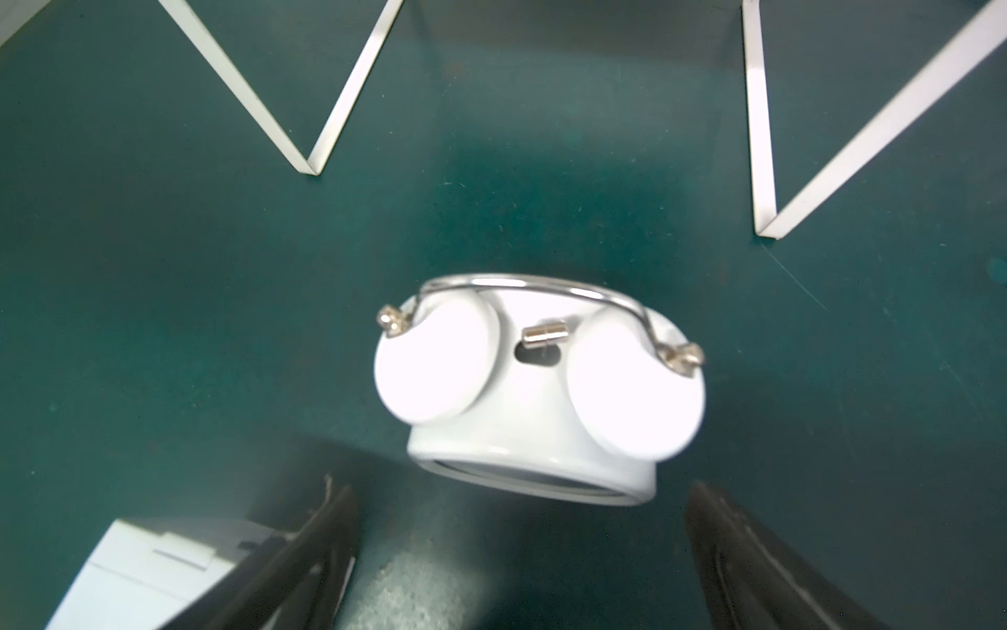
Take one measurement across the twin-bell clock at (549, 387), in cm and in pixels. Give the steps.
True size ≈ 8.4 cm
Opposite edges: (374, 360), (704, 412)
Apparent size = √((704 - 374)² + (412 - 360)²) = 334 px
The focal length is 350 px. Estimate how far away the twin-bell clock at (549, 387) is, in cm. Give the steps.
Depth = focal length · true size / apparent size = 350 · 8.4 / 334 = 8.8 cm
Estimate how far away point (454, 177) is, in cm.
23.3
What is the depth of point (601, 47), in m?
0.270
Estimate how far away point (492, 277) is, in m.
0.100
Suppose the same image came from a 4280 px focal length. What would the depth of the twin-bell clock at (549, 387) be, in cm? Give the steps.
Depth = focal length · true size / apparent size = 4280 · 8.4 / 334 = 107.6 cm
